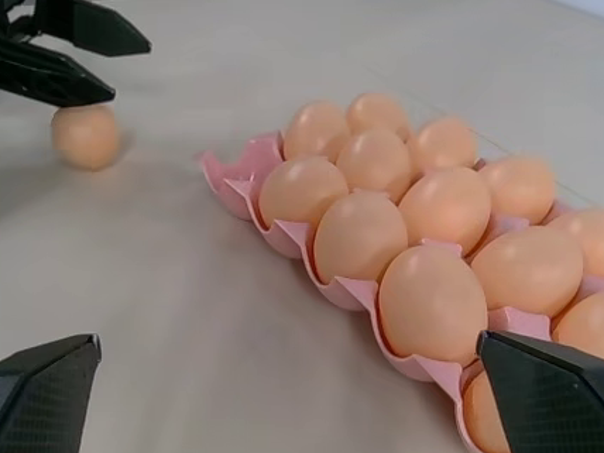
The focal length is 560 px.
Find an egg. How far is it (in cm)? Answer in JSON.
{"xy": [85, 137], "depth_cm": 32.7}
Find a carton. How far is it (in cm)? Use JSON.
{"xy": [230, 181], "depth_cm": 29.1}
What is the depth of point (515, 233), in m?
0.229
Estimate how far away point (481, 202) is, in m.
0.252
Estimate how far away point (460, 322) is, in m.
0.205
